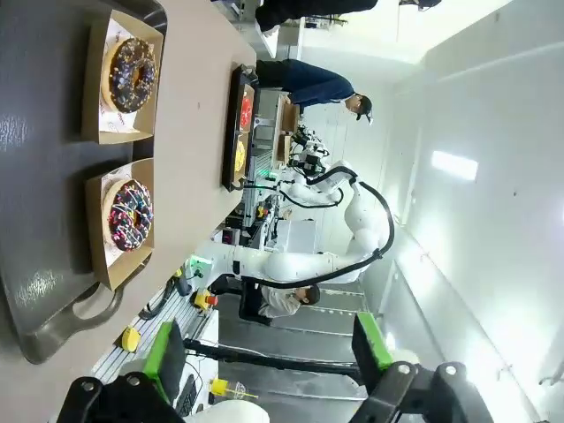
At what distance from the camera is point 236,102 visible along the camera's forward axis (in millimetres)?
852

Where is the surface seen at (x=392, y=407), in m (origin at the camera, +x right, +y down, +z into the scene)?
(0.033, 0.059, 0.079)

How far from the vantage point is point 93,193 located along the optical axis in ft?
0.99

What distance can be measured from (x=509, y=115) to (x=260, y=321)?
316.7cm

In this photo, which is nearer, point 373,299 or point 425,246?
point 425,246

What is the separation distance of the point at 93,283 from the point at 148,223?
11.1cm

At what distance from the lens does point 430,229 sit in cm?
310.0

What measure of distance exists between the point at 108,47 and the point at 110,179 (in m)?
0.16

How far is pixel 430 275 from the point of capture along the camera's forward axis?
292.8 centimetres

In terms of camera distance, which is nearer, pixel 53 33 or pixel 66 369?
pixel 53 33

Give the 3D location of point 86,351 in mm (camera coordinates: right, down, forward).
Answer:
(-257, 183, 336)

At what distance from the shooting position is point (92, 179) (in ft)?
0.98

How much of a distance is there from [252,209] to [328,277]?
155.3cm

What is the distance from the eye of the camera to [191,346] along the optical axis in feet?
2.74

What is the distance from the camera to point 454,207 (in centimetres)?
260.8

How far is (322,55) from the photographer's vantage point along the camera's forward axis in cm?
390.0

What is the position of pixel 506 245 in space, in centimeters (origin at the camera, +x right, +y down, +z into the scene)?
(150.2, 22.5, 177.2)

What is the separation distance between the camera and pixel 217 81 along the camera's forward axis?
72.5cm

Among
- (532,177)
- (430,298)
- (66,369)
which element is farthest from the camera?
(430,298)

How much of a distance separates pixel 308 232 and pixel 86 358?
8.346 ft

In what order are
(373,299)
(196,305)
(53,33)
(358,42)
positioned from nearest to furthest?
(53,33)
(196,305)
(358,42)
(373,299)

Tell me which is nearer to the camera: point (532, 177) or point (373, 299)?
point (532, 177)

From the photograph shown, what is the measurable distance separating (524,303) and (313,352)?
2928mm
